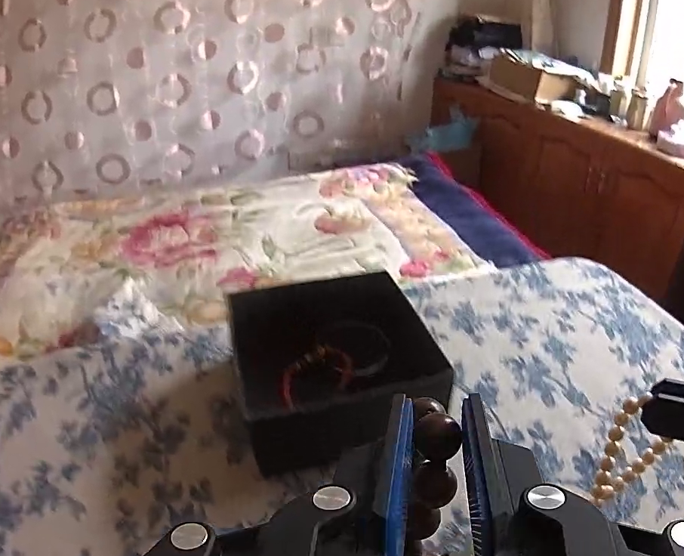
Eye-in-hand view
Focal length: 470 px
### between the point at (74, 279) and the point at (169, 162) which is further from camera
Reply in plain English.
Farther: the point at (169, 162)

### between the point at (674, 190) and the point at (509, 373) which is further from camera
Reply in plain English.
Farther: the point at (674, 190)

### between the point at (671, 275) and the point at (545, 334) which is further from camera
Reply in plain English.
Farther: the point at (671, 275)

